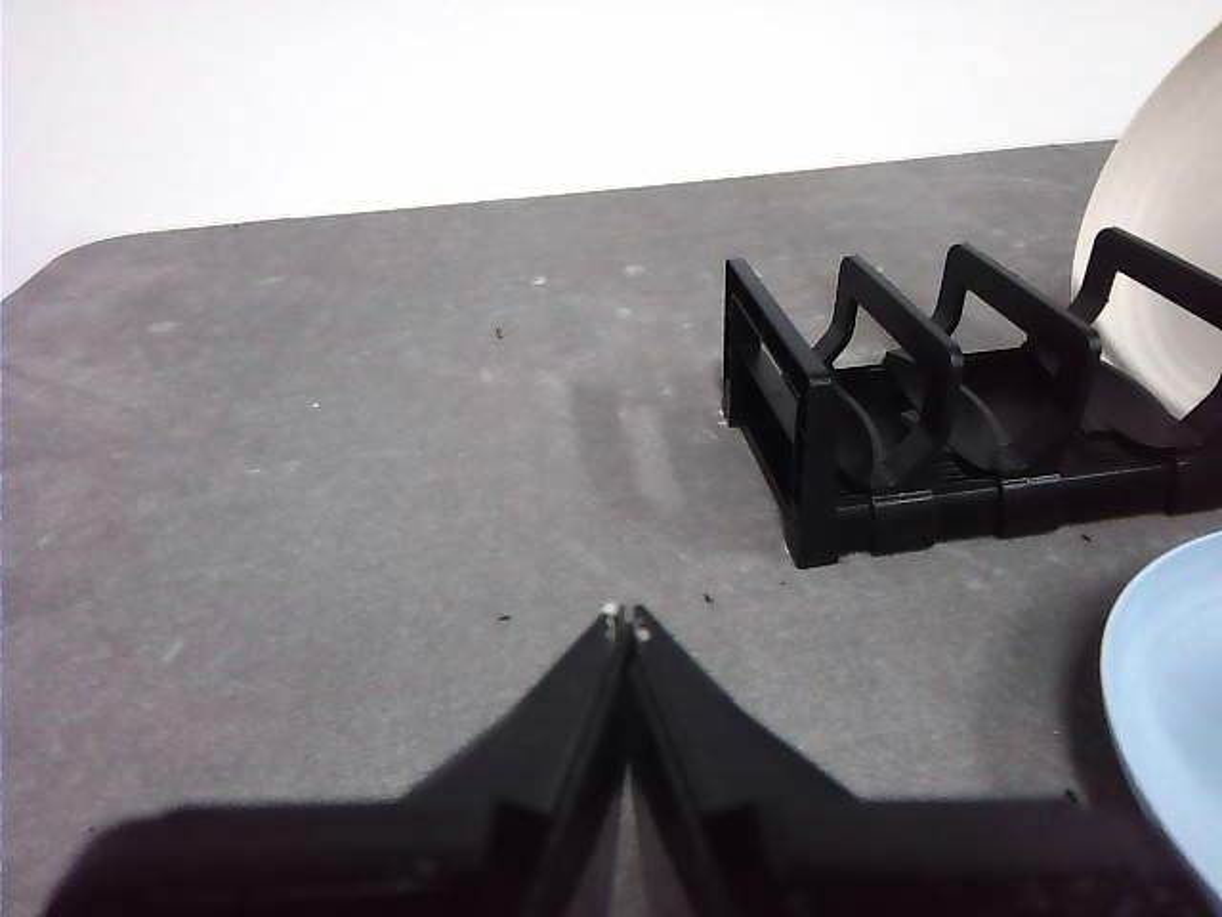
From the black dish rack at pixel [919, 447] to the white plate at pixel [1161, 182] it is 20.4 centimeters.
